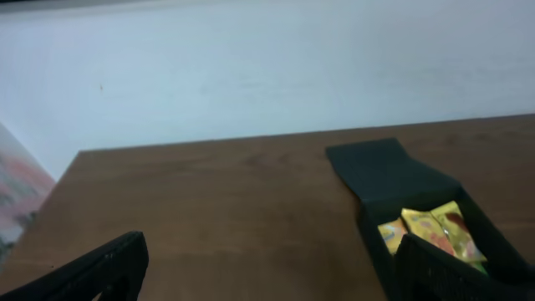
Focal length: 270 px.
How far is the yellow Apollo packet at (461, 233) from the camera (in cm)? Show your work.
Real span ≈ 4.1 cm
Edges: (449, 240), (468, 230)
Span in the image = sqrt((468 - 449)^2 + (240 - 230)^2) = 21 px
Distance = focal length * real span / span in the image = 270 * 4.1 / 21 = 52.7 cm
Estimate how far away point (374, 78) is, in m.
0.710
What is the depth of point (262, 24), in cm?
62.6
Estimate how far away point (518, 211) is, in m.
0.555
